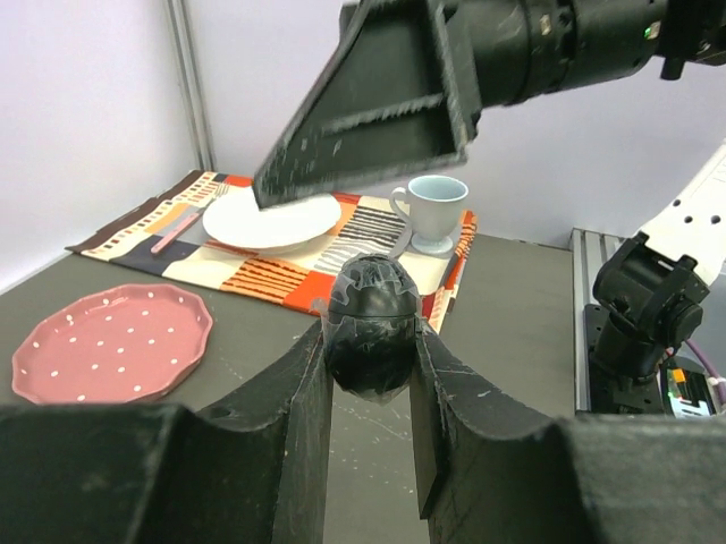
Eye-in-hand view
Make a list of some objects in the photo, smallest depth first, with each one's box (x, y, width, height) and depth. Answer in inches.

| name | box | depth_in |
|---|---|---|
| pink polka dot plate | [12, 283, 201, 120] | 19.4 |
| striped placemat | [68, 171, 408, 160] | 24.2 |
| fork with pink handle | [151, 182, 78, 73] | 32.6 |

